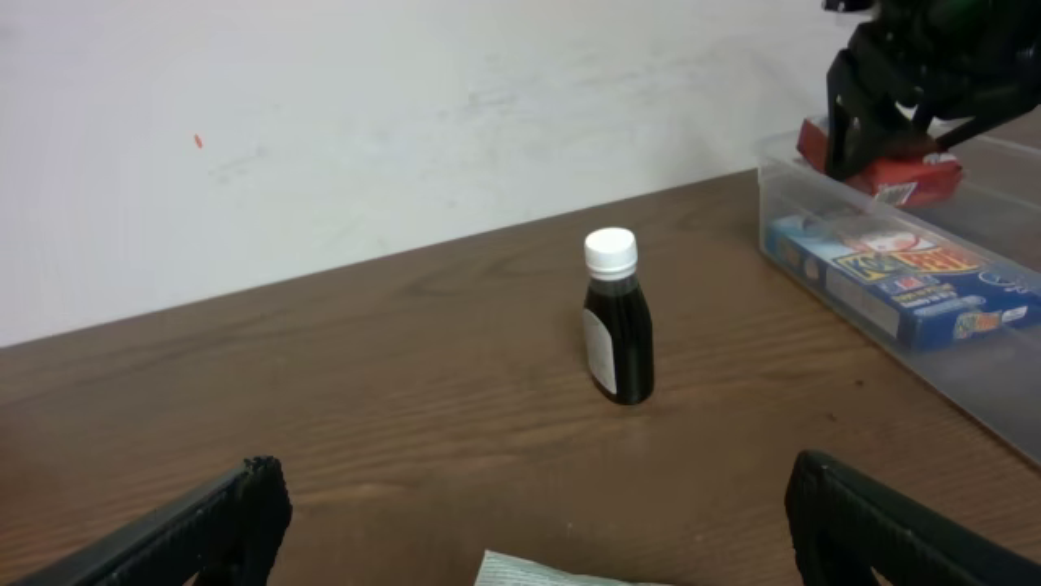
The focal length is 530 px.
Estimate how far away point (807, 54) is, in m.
0.593
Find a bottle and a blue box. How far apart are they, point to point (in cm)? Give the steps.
Bottle: at (615, 316), depth ≈ 31.3 cm
Blue box: at (934, 298), depth ≈ 30.2 cm
Difference in the image plane ≈ 18.3 cm
Depth difference = 31.3 - 30.2 = 1.1 cm
Distance = sqrt(difference in the image plane^2 + depth difference^2) = sqrt(18.3^2 + 1.1^2) = 18.3 cm
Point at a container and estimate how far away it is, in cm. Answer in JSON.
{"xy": [981, 363], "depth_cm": 27.6}
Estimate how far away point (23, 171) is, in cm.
50.5
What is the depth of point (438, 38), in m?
0.515
